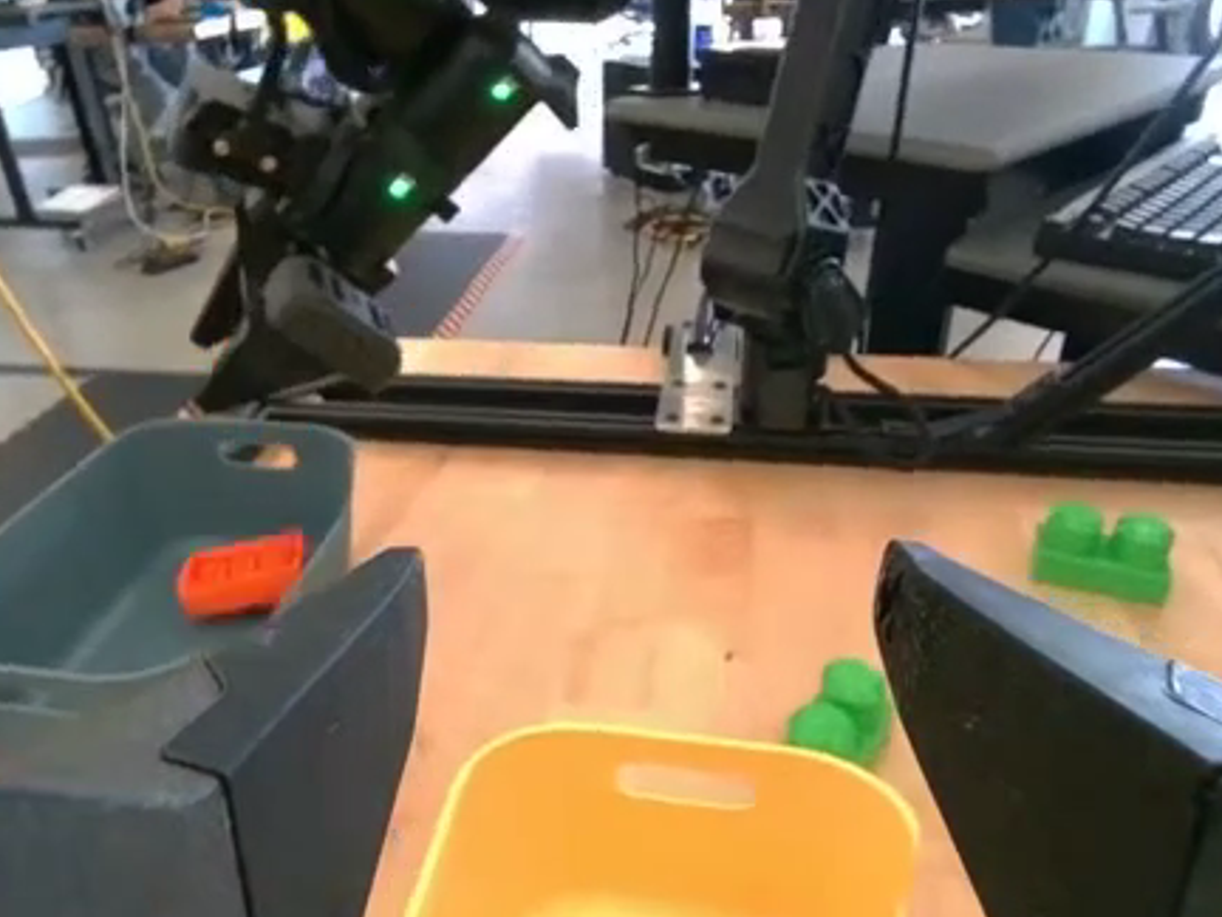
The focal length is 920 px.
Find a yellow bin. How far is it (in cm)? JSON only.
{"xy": [623, 833], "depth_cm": 32.6}
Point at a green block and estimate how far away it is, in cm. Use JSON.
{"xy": [1113, 564], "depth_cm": 47.7}
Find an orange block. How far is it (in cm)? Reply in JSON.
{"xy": [241, 575], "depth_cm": 47.8}
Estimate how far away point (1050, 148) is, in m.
0.81
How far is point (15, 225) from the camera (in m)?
4.02
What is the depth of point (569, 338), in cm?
285.5
